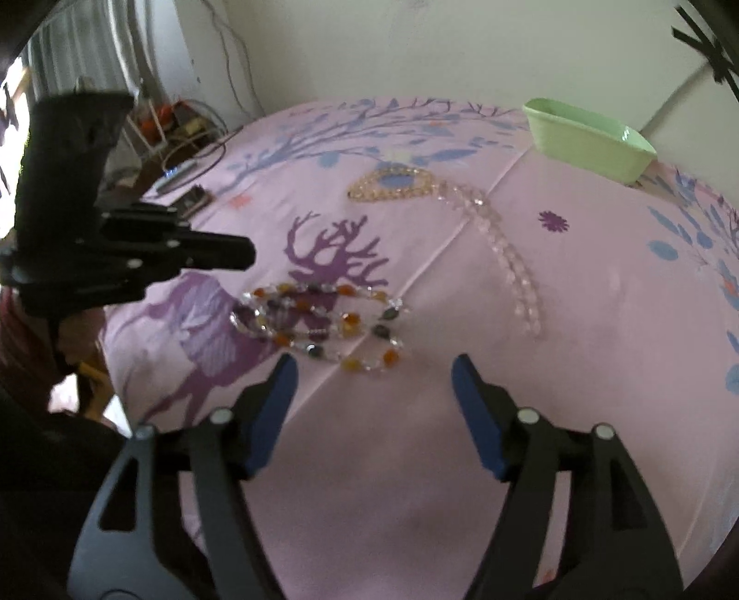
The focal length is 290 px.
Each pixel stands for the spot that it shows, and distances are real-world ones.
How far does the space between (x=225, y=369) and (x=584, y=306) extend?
21.4 cm

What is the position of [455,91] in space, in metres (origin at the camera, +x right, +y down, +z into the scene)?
(0.145, -0.360, 0.402)

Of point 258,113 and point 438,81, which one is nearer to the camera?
point 438,81

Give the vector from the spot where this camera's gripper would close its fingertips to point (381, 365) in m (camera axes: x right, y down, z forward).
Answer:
(0.002, 0.000, 0.006)

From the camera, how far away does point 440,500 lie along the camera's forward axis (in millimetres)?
91

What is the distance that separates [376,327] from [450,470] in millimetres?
82

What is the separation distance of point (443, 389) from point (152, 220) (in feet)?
0.63

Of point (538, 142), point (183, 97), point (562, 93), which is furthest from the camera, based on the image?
point (183, 97)

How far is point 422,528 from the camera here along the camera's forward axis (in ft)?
0.28

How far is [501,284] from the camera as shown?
0.15 metres

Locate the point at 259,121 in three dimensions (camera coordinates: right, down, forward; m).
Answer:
(-0.282, -0.419, 0.567)

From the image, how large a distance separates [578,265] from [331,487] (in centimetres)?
19.0

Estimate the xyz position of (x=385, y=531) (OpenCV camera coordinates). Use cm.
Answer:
(0.5, 9.9, 8.6)

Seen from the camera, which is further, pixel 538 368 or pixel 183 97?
pixel 183 97

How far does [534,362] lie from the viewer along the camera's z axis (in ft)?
0.40

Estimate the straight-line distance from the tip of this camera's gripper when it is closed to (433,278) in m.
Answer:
0.07

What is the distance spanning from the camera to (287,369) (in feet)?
0.36

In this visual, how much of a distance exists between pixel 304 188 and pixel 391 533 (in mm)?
283

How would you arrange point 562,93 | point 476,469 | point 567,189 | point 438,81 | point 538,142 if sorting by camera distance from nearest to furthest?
1. point 476,469
2. point 567,189
3. point 538,142
4. point 562,93
5. point 438,81

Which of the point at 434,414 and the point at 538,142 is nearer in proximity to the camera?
the point at 434,414

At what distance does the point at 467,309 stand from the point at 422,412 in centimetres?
6.0

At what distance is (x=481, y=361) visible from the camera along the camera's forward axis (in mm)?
127

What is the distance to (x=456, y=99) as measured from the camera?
41.5 centimetres

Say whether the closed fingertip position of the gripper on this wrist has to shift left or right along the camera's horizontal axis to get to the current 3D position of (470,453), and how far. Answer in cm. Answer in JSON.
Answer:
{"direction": "right", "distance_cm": 4.0}

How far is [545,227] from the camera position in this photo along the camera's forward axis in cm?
17.8

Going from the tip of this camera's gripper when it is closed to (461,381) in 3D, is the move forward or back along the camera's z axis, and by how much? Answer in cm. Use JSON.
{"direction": "back", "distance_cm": 2.5}

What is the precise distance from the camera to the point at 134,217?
12.7 centimetres
